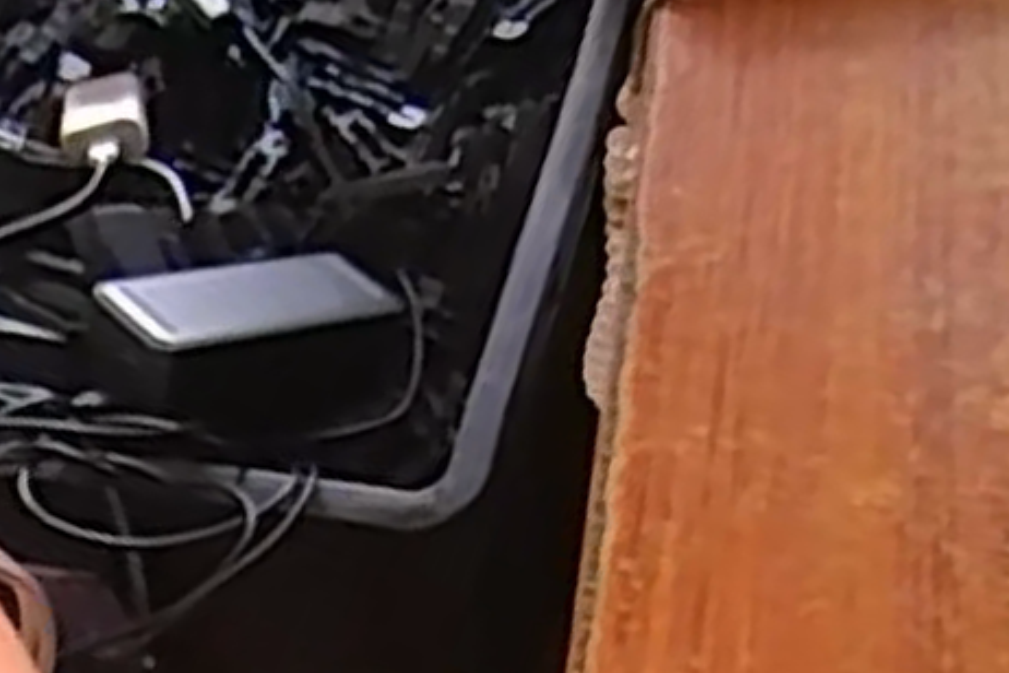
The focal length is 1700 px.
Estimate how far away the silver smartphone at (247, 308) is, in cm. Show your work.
Opposite edges: (115, 322), (381, 284)
True size across the view: about 11.0 cm
Size in the image = sqrt((381 - 115)^2 + (322 - 284)^2) = 269 px
Depth = focal length * true size / size in the image = 1700 * 11.0 / 269 = 69.5 cm
